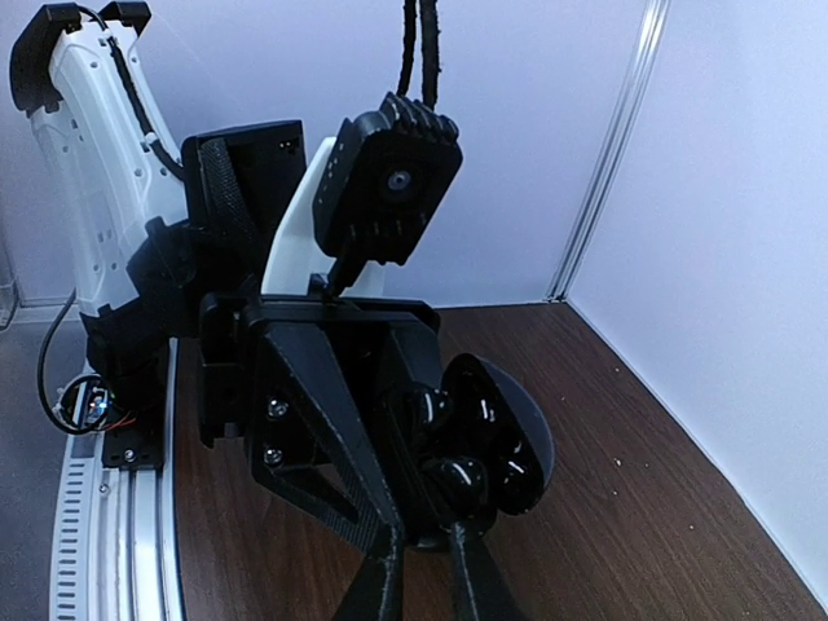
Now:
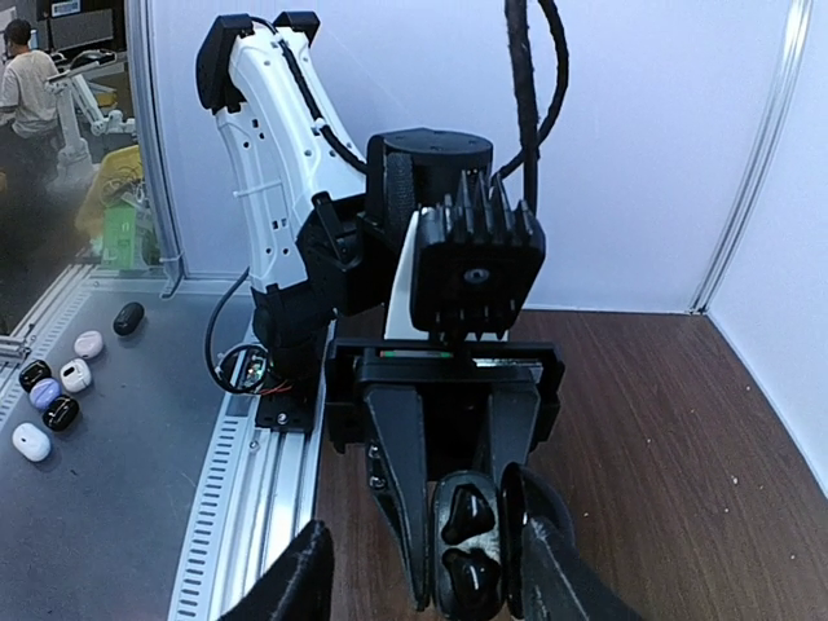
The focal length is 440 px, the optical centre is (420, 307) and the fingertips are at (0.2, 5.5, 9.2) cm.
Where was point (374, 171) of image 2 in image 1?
[191, 172]
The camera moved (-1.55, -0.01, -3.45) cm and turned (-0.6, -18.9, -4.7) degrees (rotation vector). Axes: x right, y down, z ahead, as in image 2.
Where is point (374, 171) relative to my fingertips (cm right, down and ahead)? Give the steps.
Match in image 1: (191, 172)
Lens distortion: too large to triangulate
Depth by eye ≈ 23.8 cm
Right of the camera ≈ -2.6 cm
Down from the camera ≈ -7.7 cm
From the fingertips = (right, down, depth) - fingertips = (-2.6, -7.7, 23.8) - (0.2, 5.5, 9.2) = (-2.8, -13.2, 14.6) cm
Between the fingers? no
